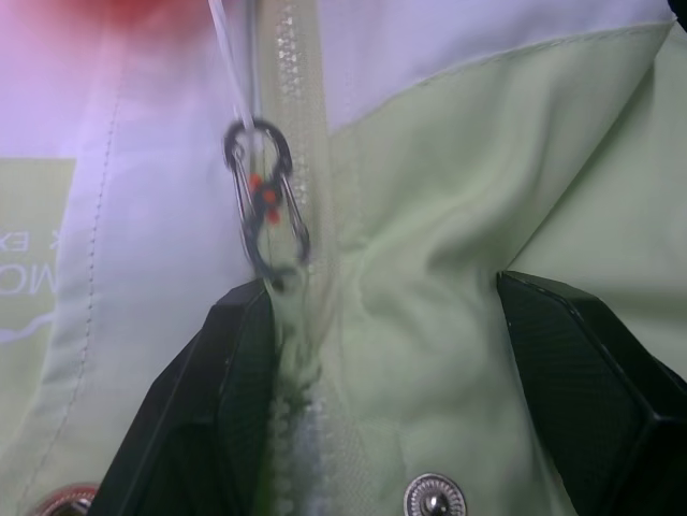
Depth order question: does the small metal clip located at (267, 199) come after the point at (480, 492) going away from the camera?
Yes
How far away does the zip located at (290, 66) sit from the point where this was shot in m?
About 0.106 metres.
Let me know the depth of the point at (18, 459). Give it in m.
The camera is 0.076 metres from the point at (18, 459).
Give me the depth of the point at (308, 225). Give it in m.
That's 0.096 metres.
Please report the distance between the lens and the point at (481, 188). Give it in m.
Somewhere near 0.096 metres.
please estimate depth for the point at (368, 319)
Give it in m.
0.091 metres.
